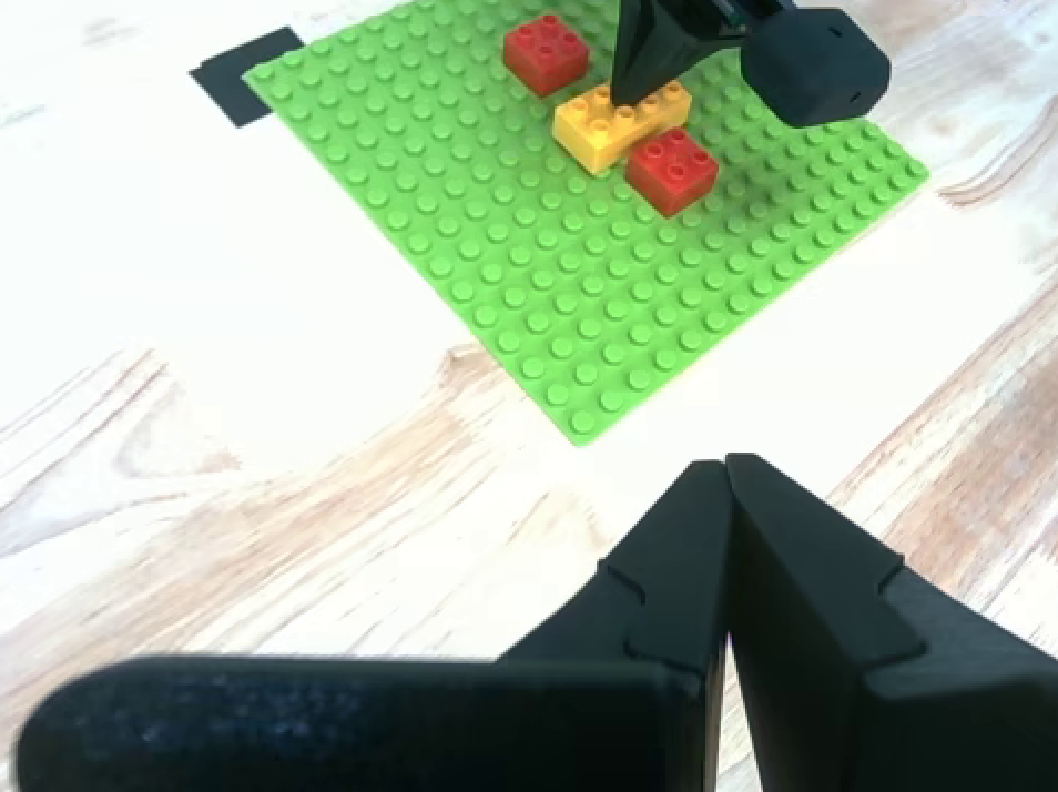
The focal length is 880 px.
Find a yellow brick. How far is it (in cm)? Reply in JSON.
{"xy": [595, 134], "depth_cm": 41.3}
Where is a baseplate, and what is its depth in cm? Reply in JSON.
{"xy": [595, 296], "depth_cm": 39.4}
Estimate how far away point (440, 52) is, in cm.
45.3
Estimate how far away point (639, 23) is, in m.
0.384
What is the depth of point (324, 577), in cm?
31.4
